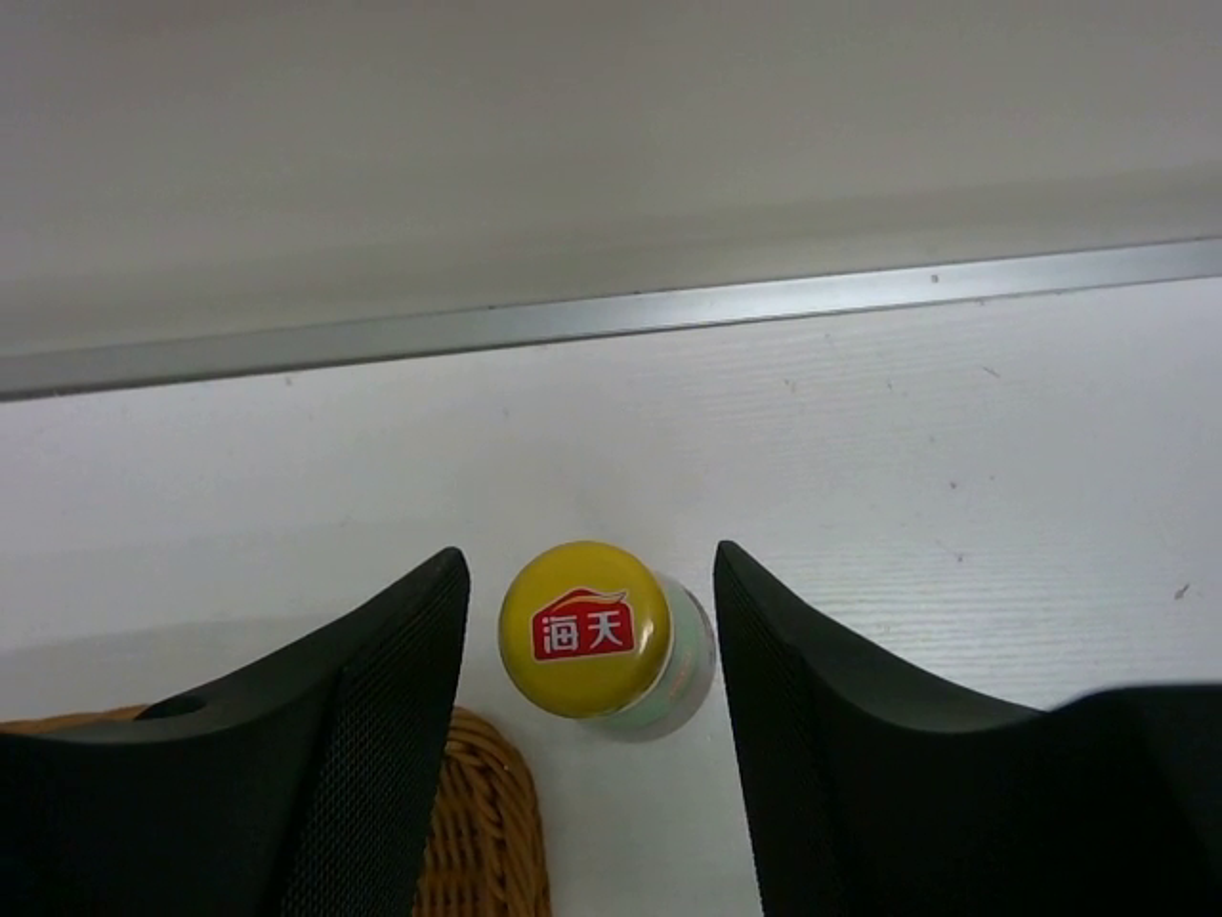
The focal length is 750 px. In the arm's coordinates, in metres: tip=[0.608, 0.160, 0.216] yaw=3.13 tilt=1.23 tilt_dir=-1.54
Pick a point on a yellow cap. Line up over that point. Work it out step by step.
Yellow cap: pixel (583, 627)
Where the gripper would land: (589, 562)
Gap right in the image: about 0.000 m
Gap up in the image: about -0.014 m
Image right, in the arm's axes = (cos(yaw), sin(yaw)) = (cos(3.13), sin(3.13)) = (-1.000, 0.012)
Image up, in the arm's axes = (-sin(yaw), cos(yaw)) = (-0.012, -1.000)
Move = gap right * image right + gap up * image up = 0.000 * (-1.000, 0.012) + (-0.014) * (-0.012, -1.000) = (0.000, 0.014) m
Target = tip + move = (0.608, 0.160) + (0.000, 0.014) = (0.608, 0.174) m
Length of the move = sqrt(0.000^2 + 0.014^2) = 0.014 m
Lined up to begin with (within 0.02 m)? 0.014 < 0.02, so yes
